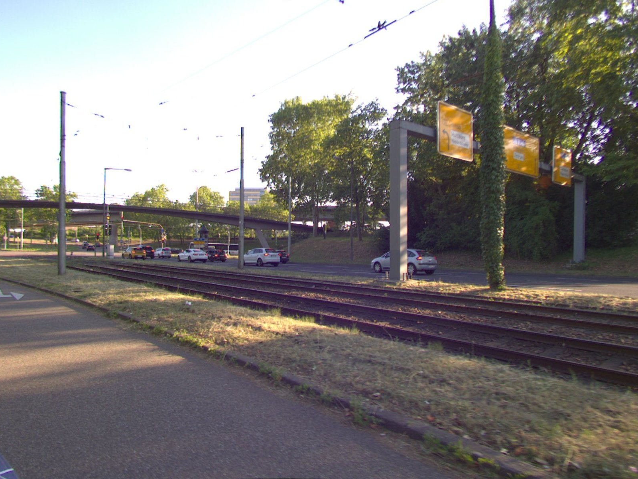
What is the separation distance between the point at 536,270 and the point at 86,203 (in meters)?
47.2

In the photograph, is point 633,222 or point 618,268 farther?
point 633,222

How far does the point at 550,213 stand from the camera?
2813 centimetres

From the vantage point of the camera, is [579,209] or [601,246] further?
[601,246]

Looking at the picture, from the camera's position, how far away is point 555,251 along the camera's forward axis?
29.3m

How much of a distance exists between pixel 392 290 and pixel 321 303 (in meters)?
4.18

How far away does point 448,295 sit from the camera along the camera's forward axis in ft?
39.9

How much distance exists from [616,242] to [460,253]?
10.1 m

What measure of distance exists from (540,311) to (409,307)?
2.89 m

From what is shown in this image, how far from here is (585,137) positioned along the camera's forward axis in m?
37.7

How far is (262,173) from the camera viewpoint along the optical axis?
2145 inches

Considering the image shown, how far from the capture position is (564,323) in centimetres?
797

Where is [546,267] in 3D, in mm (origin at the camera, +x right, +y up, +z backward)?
(15343, -1852, -28190)

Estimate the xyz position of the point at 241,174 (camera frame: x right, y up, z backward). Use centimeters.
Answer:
(-455, 367, -2282)

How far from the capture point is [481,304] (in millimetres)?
10675

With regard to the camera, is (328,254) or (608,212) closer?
(608,212)

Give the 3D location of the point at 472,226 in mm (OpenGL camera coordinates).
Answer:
(12940, 1097, -34801)

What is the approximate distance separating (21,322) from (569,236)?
31.7m

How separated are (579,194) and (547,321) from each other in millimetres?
22522

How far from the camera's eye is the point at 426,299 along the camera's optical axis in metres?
11.7

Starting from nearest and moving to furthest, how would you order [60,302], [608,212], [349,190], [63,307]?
[63,307]
[60,302]
[608,212]
[349,190]

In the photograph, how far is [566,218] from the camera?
30.2m

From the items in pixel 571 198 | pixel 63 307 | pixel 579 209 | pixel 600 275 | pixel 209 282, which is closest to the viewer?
pixel 63 307
